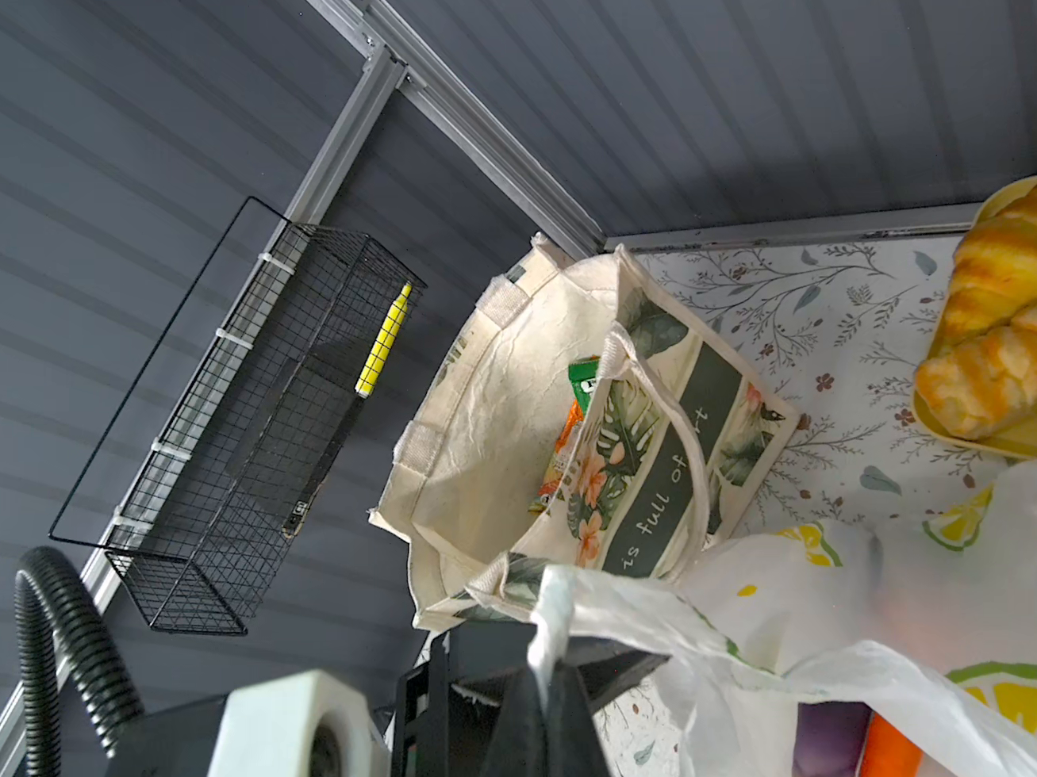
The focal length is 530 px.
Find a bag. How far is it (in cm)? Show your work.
Location: (685, 430)
Edges: (414, 621), (694, 315)
Size in pixels = √((694 − 414)² + (621 − 315)²) = 415 px
Actual size ≈ 28.2 cm
Distance from the camera = focal length × actual size / size in pixels = 530 × 28.2 / 415 = 36.0 cm
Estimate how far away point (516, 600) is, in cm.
33.5
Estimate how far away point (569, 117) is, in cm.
64.0
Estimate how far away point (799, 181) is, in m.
0.563
